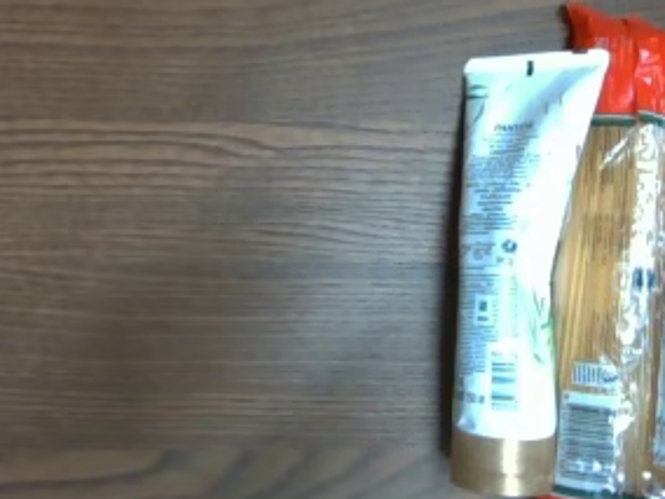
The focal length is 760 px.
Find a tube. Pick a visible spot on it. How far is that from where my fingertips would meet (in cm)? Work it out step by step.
Where the fingertips would meet: pixel (365, 468), depth ≈ 9.5 cm
Tube: pixel (532, 92), depth ≈ 37.3 cm
Ahead = object depth - fingertip depth = 37.3 - 9.5 = 27.8 cm
Right of the fingertips ≈ 7.9 cm
Down from the fingertips ≈ -8.6 cm
Distance = sqrt(ahead^2 + right^2 + down^2) = sqrt(27.8^2 + 7.9^2 + (-8.6)^2) = 30.2 cm
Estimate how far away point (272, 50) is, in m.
0.397
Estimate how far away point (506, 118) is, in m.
0.373
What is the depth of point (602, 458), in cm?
35.6
